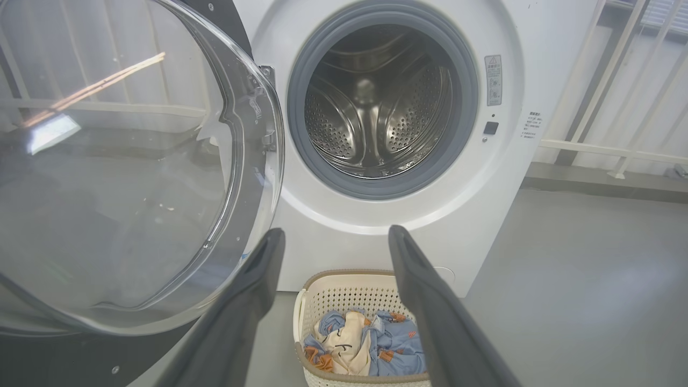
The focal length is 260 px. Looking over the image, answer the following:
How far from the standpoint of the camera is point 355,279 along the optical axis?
0.59 metres

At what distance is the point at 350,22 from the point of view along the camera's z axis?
39.0cm

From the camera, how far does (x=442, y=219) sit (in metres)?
0.55

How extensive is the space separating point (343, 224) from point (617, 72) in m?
1.43

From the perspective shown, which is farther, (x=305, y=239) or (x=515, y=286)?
(x=515, y=286)

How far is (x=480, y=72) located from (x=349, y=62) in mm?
213

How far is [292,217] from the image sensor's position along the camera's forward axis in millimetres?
538

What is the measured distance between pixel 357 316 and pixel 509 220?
79.9 cm

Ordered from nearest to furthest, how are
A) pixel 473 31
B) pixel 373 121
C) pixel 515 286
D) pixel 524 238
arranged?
pixel 473 31
pixel 373 121
pixel 515 286
pixel 524 238

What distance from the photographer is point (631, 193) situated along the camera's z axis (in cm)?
119.9

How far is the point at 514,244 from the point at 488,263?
174mm

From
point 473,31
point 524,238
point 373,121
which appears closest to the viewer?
point 473,31

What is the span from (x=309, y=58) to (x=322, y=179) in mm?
213

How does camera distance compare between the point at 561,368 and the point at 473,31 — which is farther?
the point at 561,368

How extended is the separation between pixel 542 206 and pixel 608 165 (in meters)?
0.51

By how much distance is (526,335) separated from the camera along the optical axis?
2.003ft

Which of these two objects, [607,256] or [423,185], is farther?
[607,256]

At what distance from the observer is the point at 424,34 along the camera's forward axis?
1.295ft

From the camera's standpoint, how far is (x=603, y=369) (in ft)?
1.78

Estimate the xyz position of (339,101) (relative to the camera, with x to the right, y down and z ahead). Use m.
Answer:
(-0.006, -0.153, 0.487)

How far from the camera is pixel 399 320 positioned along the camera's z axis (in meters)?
0.59

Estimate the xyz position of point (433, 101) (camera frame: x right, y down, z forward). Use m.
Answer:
(0.159, -0.148, 0.468)

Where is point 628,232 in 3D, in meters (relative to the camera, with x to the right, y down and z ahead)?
(1.140, 0.187, 1.014)
